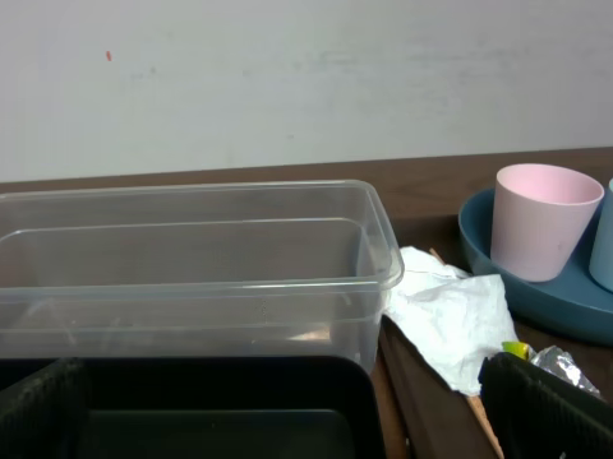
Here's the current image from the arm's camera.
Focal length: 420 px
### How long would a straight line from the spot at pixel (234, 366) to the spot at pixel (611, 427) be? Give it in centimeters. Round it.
22

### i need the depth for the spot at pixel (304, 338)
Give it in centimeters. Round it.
26

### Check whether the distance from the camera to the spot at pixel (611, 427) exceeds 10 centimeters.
No

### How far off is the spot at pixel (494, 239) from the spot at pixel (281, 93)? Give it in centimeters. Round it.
34

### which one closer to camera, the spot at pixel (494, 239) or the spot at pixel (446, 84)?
spot at pixel (494, 239)

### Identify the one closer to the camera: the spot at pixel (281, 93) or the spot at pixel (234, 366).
spot at pixel (234, 366)

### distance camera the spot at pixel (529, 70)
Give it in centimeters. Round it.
57

